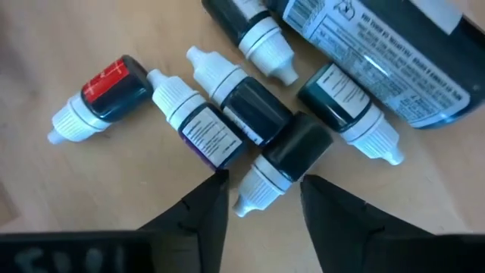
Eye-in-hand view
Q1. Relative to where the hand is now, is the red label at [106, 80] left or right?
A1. Left

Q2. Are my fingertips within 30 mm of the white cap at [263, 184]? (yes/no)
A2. Yes

